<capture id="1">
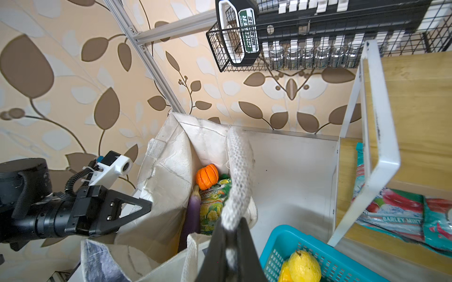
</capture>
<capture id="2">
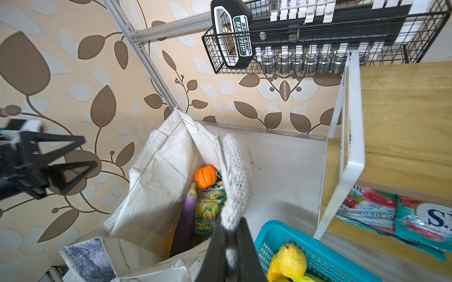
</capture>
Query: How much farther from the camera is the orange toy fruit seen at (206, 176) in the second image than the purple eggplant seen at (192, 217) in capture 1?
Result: 7.3 cm.
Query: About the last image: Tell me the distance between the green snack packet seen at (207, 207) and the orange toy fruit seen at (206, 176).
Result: ~7.9 cm.
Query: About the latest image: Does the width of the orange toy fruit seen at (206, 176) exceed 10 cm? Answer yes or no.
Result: No.
